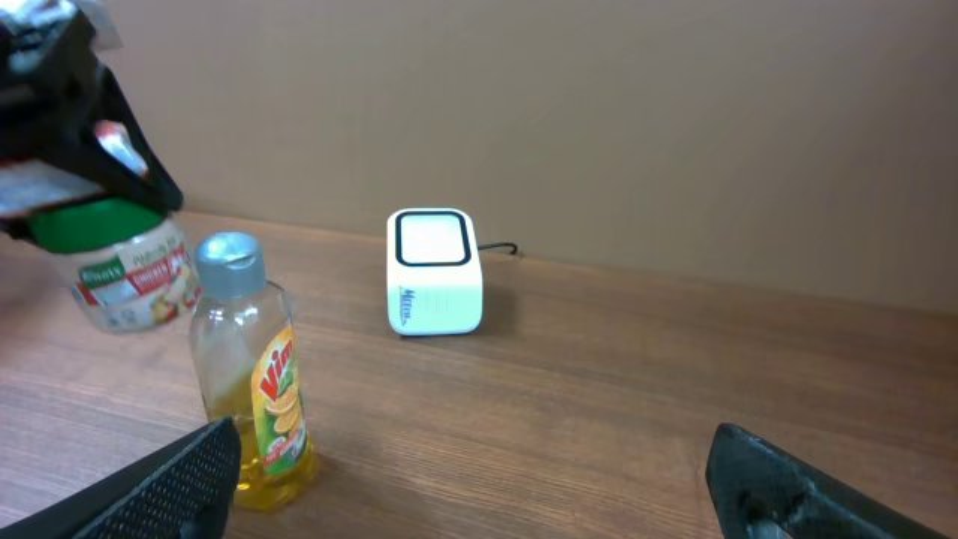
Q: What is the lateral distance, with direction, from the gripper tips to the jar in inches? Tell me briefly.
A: 7.6 inches to the left.
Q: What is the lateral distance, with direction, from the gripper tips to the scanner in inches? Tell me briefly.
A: 1.5 inches to the left.
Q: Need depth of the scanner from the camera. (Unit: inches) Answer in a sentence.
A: The depth is 17.8 inches.
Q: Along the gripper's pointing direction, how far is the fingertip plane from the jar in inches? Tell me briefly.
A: About 6.6 inches.
